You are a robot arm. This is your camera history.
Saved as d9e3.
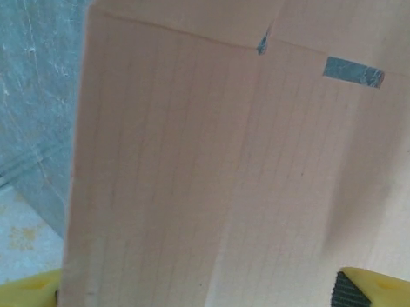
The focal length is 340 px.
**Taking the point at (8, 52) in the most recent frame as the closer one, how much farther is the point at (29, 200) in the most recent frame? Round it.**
approximately 24 centimeters

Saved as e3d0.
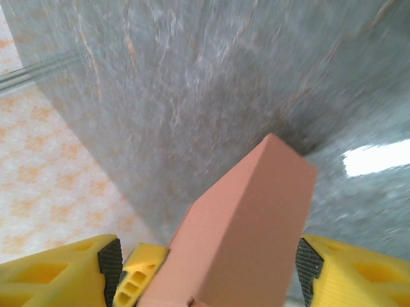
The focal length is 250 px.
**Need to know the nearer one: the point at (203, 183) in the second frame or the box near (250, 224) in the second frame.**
the box near (250, 224) in the second frame

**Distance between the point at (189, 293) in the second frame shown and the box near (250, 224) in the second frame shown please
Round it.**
approximately 4 centimeters

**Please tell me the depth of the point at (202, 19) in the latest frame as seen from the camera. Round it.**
approximately 18 centimeters

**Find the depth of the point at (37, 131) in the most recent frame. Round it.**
approximately 74 centimeters

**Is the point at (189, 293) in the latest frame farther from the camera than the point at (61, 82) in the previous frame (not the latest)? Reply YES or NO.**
NO

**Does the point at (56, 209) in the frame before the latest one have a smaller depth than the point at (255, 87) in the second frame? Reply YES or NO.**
NO

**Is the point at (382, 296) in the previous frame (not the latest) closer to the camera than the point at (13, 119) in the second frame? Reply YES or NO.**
YES

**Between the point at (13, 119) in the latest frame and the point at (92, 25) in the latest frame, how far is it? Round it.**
approximately 61 centimeters

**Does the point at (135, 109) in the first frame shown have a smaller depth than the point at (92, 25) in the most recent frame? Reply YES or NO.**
YES

